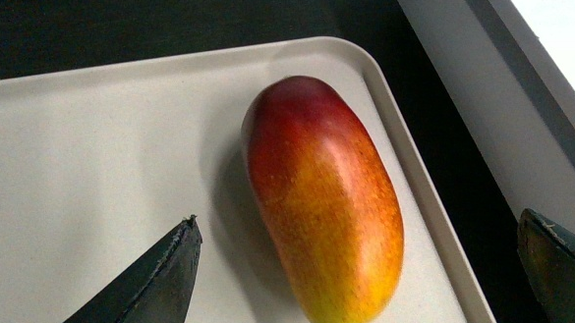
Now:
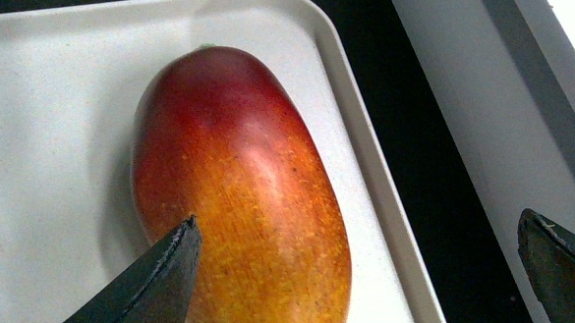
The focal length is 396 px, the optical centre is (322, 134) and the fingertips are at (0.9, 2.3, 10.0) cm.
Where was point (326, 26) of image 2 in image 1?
[371, 64]
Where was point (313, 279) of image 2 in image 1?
[378, 227]
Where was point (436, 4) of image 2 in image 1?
[457, 44]
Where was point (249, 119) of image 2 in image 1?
[328, 118]
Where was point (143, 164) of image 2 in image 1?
[256, 151]
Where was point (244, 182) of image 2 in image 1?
[329, 159]
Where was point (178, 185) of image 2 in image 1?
[283, 162]
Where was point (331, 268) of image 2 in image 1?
[390, 222]
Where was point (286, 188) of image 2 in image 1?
[357, 164]
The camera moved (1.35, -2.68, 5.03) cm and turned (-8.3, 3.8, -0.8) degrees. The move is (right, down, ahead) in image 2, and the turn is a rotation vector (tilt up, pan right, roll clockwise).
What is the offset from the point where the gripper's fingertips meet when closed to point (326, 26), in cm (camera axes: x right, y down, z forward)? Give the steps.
Match in image 1: (371, 64)
Lens distortion: small
Corrected for the turn = (371, 64) rotated by (8.3, -3.8, 0.8) degrees = (347, 4)
Parallax in y = 4 - 26 = -22 px
Pixels from centre = 4 - 134 = -130 px
Depth = (focal length * move down - pixels from centre * move ahead) / parallax = (396 * (-2.68) - (-130) * 5.03) / (-22) = (-1061.28 - (-653.9)) / (-22) = -407.38 / (-22) = 18.5 cm
Right of the camera = (x - centre x) * depth / focal length = (326 - 322) * 18.5 / 396 = 0.2 cm
Down from the camera = (y - centre y) * depth / focal length = (26 - 134) * 18.5 / 396 = -5.0 cm
Offset = (right, down, depth) - fingertips = (0.2, -5.0, 18.5) - (0.9, 2.3, 10.0) = (-0.7, -7.3, 8.5) cm
Would the fingertips close on that exact spot? no
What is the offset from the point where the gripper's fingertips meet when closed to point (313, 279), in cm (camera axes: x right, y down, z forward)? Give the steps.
Match in image 1: (378, 227)
Lens distortion: small
Corrected for the turn = (378, 227) rotated by (8.3, -3.8, 0.8) degrees = (350, 168)
Parallax in y = 168 - 279 = -111 px
Pixels from centre = 168 - 134 = 34 px
Depth = (focal length * move down - pixels from centre * move ahead) / parallax = (396 * (-2.68) - 34 * 5.03) / (-111) = (-1061.28 - 171.02) / (-111) = -1232.3 / (-111) = 11.1 cm
Right of the camera = (x - centre x) * depth / focal length = (313 - 322) * 11.1 / 396 = -0.3 cm
Down from the camera = (y - centre y) * depth / focal length = (279 - 134) * 11.1 / 396 = 4.1 cm
Offset = (right, down, depth) - fingertips = (-0.3, 4.1, 11.1) - (0.9, 2.3, 10.0) = (-1.2, 1.8, 1.1) cm
Would the fingertips close on that exact spot? no
